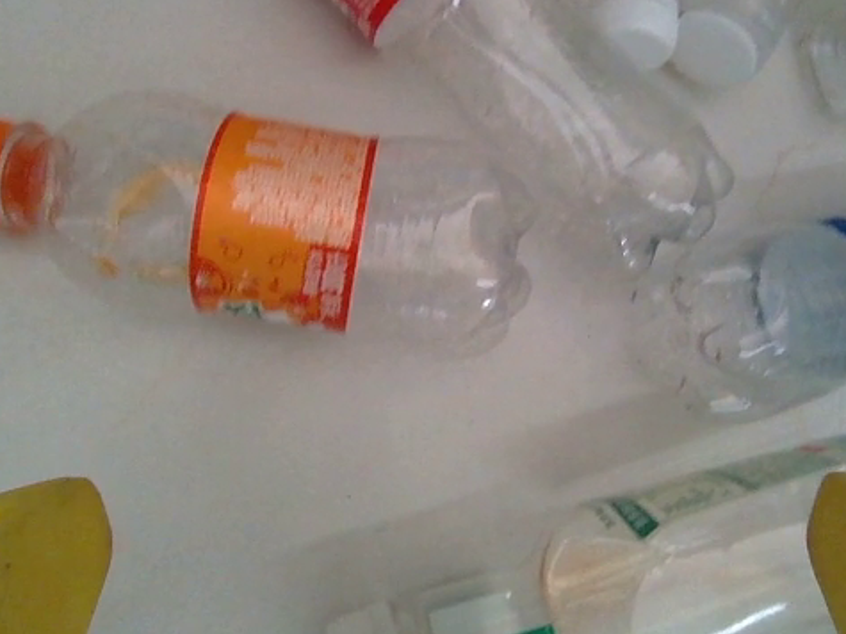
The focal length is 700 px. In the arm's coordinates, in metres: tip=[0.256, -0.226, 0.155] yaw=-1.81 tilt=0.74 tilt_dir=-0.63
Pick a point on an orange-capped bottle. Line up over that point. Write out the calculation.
Orange-capped bottle: at (282, 216)
Spot straight below the gripper: (314, 456)
Gap right in the image ≈ -0.018 m
Gap up in the image ≈ 0.060 m
Image right, in the arm's axes = (cos(yaw), sin(yaw)) = (cos(-1.81), sin(-1.81)) = (-0.237, -0.972)
Image up, in the arm's axes = (-sin(yaw), cos(yaw)) = (0.972, -0.237)
Move = gap right × image right + gap up × image up = -0.018 × (-0.237, -0.972) + 0.060 × (0.972, -0.237) = (0.063, 0.003) m
New position = tip + move = (0.256, -0.226) + (0.063, 0.003) = (0.319, -0.223) m
Length of the move = √(0.063² + 0.003²) = 0.063 m
Lined up before moving (within 0.02 m)? 0.063 ≥ 0.02, so no
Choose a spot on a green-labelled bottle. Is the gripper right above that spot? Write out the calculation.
Green-labelled bottle: at (675, 601)
Spot straight below the gripper: (314, 456)
Gap right in the image ≈ 0.094 m
Gap up in the image ≈ -0.039 m
Image right, in the arm's axes = (cos(yaw), sin(yaw)) = (cos(-1.81), sin(-1.81)) = (-0.237, -0.972)
Image up, in the arm's axes = (-sin(yaw), cos(yaw)) = (0.972, -0.237)
Move = gap right × image right + gap up × image up = 0.094 × (-0.237, -0.972) + (-0.039) × (0.972, -0.237) = (-0.060, -0.082) m
New position = tip + move = (0.256, -0.226) + (-0.060, -0.082) = (0.196, -0.308) m
Length of the move = √((-0.060)² + (-0.082)²) = 0.102 m
Lined up (within 0.02 m)? 0.102 ≥ 0.02, so no
